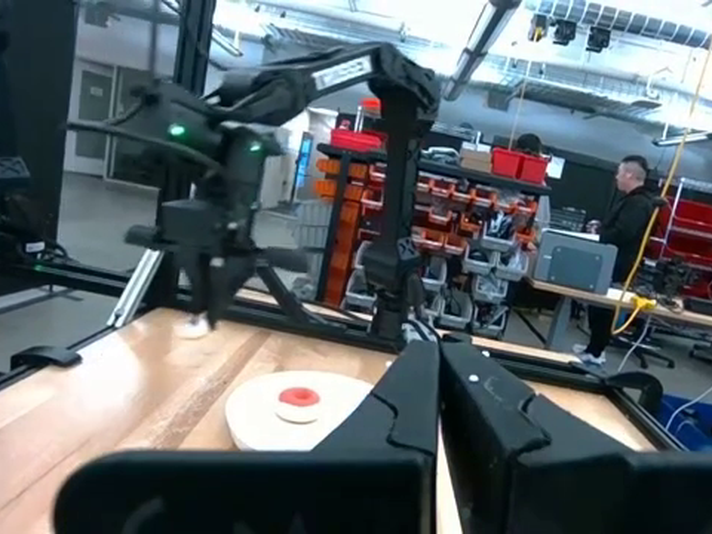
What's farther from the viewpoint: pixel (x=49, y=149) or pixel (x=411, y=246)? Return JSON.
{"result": "pixel (x=49, y=149)"}
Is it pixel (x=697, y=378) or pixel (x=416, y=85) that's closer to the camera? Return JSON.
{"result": "pixel (x=416, y=85)"}
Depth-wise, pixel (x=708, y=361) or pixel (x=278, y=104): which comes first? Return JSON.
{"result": "pixel (x=278, y=104)"}
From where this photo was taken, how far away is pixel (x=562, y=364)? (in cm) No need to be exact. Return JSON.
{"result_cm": 79}
